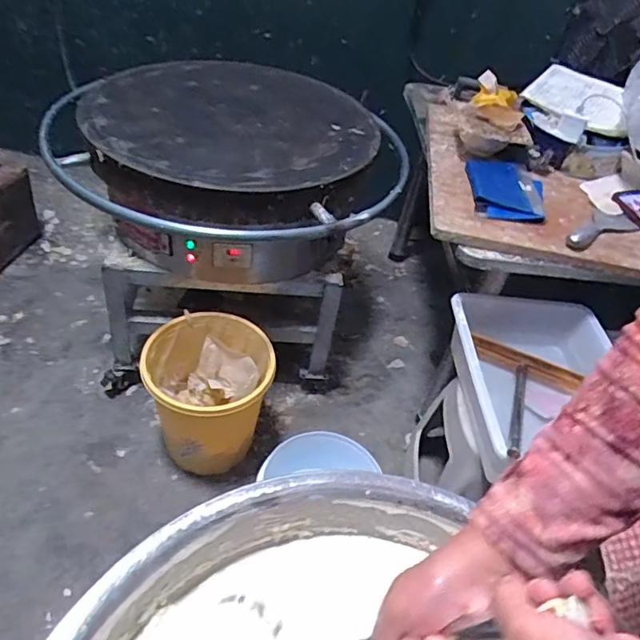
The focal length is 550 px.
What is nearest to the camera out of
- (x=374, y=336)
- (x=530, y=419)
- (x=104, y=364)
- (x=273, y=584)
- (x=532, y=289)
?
(x=273, y=584)

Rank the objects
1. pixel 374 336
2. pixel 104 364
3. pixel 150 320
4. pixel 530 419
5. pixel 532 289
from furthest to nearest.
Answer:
pixel 374 336
pixel 104 364
pixel 150 320
pixel 532 289
pixel 530 419

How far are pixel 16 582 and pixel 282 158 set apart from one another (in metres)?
0.887

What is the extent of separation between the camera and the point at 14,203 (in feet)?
5.183

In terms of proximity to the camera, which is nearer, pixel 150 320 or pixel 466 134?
pixel 466 134

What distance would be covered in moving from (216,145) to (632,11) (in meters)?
0.966

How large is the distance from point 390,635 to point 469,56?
1.422 metres

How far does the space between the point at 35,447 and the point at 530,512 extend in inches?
43.66

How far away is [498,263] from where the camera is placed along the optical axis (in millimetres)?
926

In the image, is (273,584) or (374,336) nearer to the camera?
(273,584)

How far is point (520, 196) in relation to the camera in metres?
1.001

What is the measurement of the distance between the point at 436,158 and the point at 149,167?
563mm

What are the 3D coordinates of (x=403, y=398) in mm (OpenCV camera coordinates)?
(209, 197, 1378)

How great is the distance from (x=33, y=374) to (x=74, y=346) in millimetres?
127

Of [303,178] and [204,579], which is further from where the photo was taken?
[303,178]

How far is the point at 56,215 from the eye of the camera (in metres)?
1.893

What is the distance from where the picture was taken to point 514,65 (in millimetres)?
1397

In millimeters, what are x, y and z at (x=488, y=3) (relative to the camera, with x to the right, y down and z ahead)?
(406, -763, 1327)

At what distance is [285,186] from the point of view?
0.944 meters

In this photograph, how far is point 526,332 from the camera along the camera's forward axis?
1.049 m

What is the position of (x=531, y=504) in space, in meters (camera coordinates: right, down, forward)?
(0.138, 0.120, 0.359)

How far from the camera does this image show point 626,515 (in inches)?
13.85

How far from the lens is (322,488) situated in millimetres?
573
